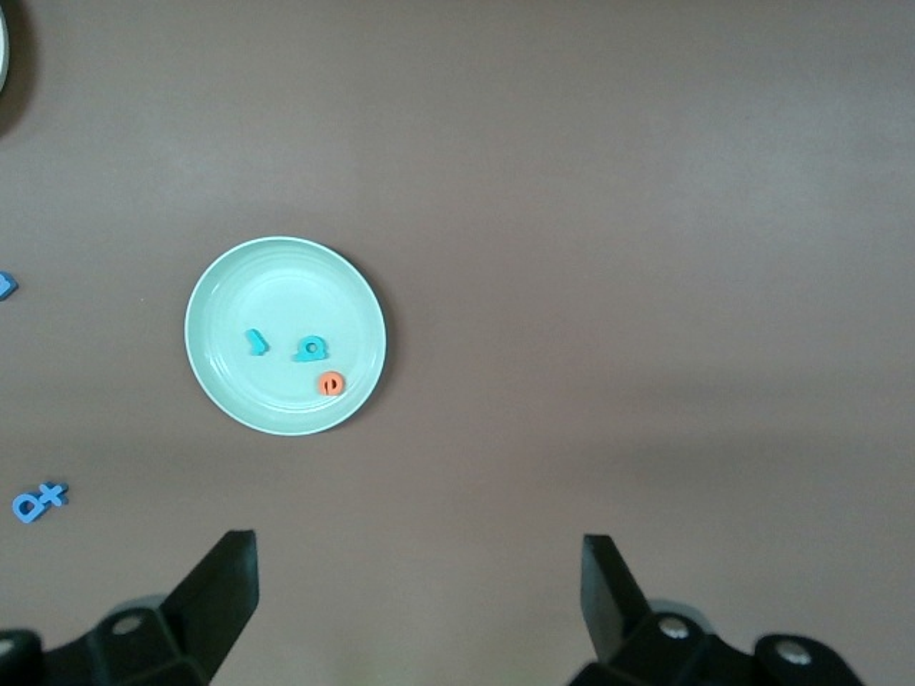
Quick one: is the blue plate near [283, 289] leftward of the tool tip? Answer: yep
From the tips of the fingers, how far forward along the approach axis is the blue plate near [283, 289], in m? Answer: 0.404 m
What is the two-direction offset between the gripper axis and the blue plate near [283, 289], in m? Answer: left by 0.164 m, then up by 0.070 m
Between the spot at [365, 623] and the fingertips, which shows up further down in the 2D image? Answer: the spot at [365, 623]
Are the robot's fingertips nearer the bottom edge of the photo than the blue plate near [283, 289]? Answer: yep
